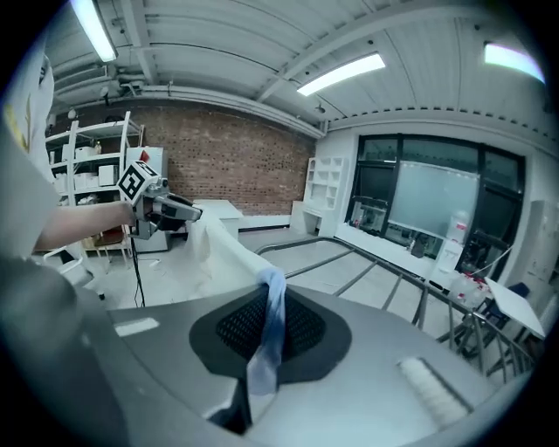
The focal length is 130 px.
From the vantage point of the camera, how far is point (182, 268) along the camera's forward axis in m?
1.396

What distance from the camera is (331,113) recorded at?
2.348 m

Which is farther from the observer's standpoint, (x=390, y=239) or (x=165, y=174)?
(x=390, y=239)

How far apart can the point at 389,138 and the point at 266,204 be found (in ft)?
10.303

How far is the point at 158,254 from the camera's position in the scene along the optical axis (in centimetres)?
149.9

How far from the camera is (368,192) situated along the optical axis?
8.660 ft

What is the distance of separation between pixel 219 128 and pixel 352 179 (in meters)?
2.992

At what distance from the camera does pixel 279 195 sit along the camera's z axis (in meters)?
3.128

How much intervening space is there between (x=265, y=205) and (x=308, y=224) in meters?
1.162

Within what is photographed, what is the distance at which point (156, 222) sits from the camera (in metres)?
0.241

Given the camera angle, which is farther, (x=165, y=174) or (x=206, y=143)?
(x=206, y=143)

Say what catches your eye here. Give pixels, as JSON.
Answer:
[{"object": "garment", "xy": [272, 306]}]

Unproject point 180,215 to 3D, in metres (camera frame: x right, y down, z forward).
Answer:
(-0.200, -0.008, 0.234)

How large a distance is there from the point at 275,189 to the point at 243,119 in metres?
1.657

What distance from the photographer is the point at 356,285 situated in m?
1.509

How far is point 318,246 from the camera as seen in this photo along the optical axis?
2.592 m

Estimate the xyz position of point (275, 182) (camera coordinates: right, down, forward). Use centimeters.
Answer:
(-5.2, -85.7, 297.0)

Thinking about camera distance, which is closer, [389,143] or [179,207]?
[179,207]
